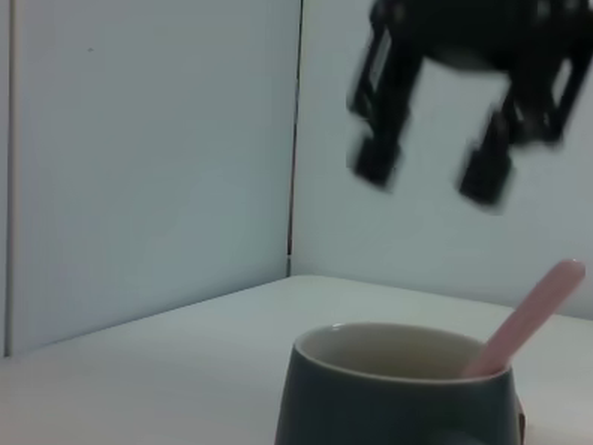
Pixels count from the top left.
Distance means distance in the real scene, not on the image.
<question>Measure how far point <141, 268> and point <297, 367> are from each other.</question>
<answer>around 42.7 centimeters</answer>
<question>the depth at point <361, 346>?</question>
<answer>around 35.7 centimeters</answer>
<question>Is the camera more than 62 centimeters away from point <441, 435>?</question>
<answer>no</answer>
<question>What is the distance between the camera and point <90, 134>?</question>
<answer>around 65.6 centimeters</answer>
